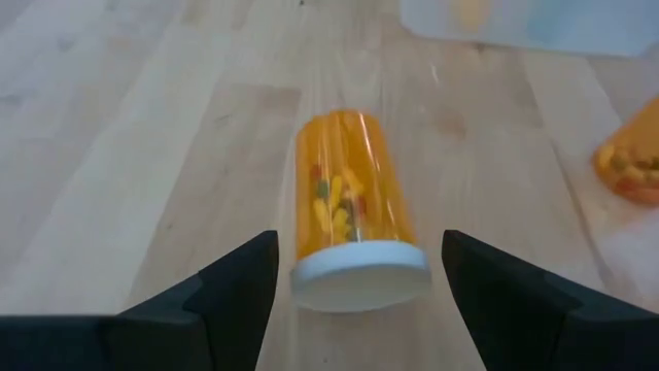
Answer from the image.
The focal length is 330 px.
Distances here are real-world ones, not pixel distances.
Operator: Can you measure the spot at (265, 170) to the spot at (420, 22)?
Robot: 14.7 centimeters
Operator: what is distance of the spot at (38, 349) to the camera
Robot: 3.6 centimeters
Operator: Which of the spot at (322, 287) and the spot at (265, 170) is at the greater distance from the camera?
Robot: the spot at (265, 170)
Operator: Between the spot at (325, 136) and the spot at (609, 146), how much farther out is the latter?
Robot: 3.6 centimeters
